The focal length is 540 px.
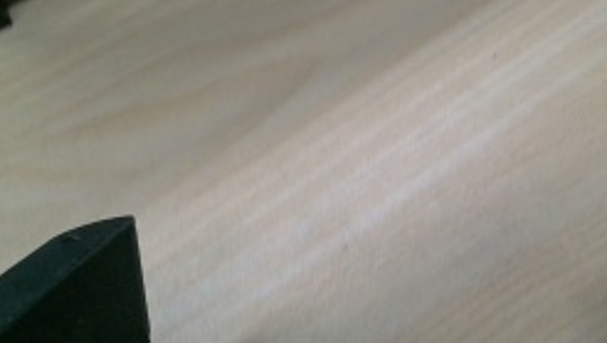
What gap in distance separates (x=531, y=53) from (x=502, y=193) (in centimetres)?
5.5

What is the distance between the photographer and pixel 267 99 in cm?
17.9

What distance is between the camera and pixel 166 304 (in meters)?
0.142

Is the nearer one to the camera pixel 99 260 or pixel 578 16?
pixel 99 260

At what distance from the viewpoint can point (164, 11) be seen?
0.220m

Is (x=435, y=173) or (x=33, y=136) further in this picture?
(x=33, y=136)

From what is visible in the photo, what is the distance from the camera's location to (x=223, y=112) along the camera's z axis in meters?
0.180

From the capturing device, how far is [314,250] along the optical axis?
0.468 ft

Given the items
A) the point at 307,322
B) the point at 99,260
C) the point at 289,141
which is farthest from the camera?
the point at 289,141

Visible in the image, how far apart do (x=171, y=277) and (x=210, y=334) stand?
0.021 meters

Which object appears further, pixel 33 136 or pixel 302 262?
pixel 33 136

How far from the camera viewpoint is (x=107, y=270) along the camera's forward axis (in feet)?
0.280

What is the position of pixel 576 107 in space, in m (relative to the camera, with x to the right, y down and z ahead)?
(0.081, -0.019, 0.153)

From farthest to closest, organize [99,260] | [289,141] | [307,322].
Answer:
[289,141] → [307,322] → [99,260]

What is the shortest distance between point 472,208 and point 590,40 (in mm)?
74

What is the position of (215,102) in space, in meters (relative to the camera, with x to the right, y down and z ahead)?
(-0.028, -0.023, 0.183)

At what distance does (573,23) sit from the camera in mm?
172

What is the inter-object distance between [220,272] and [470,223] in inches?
2.66

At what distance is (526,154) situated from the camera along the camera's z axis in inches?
5.78

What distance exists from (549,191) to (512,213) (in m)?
0.012

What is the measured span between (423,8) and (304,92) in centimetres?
5.4

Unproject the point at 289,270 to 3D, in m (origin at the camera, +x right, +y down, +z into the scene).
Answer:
(-0.003, 0.026, 0.141)

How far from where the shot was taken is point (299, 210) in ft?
0.495
